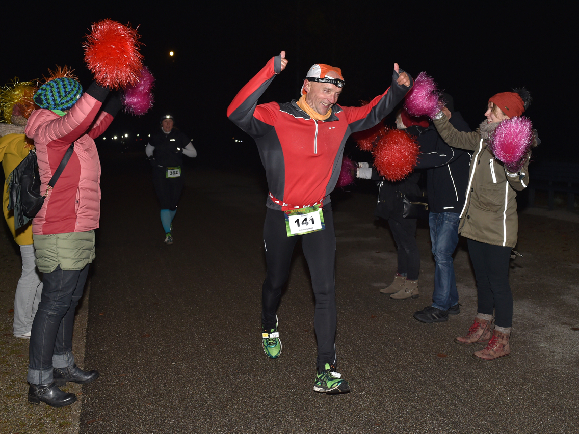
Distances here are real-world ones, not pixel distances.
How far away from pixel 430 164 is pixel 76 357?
11.8 ft

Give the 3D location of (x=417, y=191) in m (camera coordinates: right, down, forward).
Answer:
(1.38, -0.27, 5.63)

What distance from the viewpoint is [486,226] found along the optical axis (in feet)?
14.1

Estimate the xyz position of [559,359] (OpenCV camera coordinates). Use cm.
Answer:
(226, 119, 435)

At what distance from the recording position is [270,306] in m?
4.43

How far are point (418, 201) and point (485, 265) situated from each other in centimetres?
132

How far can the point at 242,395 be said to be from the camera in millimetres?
3837

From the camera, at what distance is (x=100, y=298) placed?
6.23 meters

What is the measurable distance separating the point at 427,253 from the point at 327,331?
4794 millimetres

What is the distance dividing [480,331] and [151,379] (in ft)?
9.35

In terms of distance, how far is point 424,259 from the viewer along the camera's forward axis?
800cm

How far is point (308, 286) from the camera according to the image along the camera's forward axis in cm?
655

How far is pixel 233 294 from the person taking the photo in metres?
6.35

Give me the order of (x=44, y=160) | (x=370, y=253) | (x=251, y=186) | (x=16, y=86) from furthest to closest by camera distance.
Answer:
1. (x=251, y=186)
2. (x=370, y=253)
3. (x=16, y=86)
4. (x=44, y=160)

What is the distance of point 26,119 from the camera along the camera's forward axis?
4.33 m

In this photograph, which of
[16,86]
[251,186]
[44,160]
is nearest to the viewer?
[44,160]

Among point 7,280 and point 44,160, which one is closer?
point 44,160

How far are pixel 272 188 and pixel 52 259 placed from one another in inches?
63.0

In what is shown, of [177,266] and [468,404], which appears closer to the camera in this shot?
[468,404]

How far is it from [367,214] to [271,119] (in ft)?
29.2

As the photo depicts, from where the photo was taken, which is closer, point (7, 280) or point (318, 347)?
point (318, 347)

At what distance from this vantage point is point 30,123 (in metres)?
3.60

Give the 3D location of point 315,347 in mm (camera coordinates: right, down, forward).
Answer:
(235, 1164, 4675)
